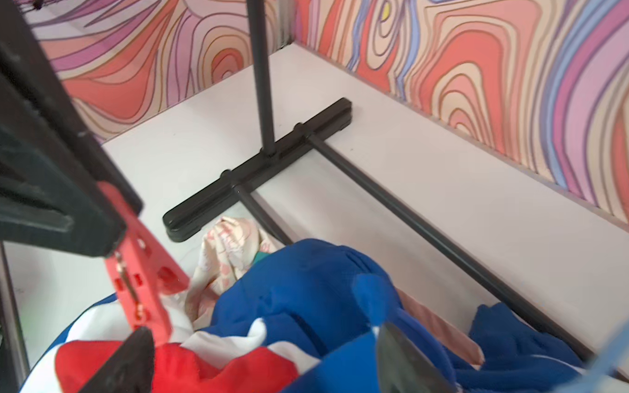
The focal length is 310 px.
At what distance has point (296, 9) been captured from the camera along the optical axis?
29.87 inches

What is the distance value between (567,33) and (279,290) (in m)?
0.51

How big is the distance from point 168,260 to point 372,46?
0.67 metres

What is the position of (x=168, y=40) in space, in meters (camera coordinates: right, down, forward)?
(-0.307, -0.305, 0.589)

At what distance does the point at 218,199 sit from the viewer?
18.33 inches

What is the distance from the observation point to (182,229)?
0.44 metres

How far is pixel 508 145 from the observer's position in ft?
1.97

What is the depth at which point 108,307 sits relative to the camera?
8.75 inches

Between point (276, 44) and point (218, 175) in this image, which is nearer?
point (218, 175)

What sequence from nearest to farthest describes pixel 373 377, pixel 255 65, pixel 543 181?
pixel 373 377 < pixel 255 65 < pixel 543 181

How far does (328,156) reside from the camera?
1.724ft

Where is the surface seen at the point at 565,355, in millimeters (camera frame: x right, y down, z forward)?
(243, 144, 369)

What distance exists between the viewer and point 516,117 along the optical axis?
564mm

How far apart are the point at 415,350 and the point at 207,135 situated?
55.8 cm

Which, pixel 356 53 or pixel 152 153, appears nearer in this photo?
pixel 152 153

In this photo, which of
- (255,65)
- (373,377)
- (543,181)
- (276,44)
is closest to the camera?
(373,377)

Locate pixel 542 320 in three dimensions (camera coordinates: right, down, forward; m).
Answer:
(0.243, 0.123, 0.399)

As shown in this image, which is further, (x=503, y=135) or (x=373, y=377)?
(x=503, y=135)

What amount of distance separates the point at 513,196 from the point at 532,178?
5.8cm

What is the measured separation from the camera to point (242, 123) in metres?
0.59

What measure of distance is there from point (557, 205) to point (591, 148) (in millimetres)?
89

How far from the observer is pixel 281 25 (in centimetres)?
77.2

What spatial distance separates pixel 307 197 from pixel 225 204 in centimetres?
13.0
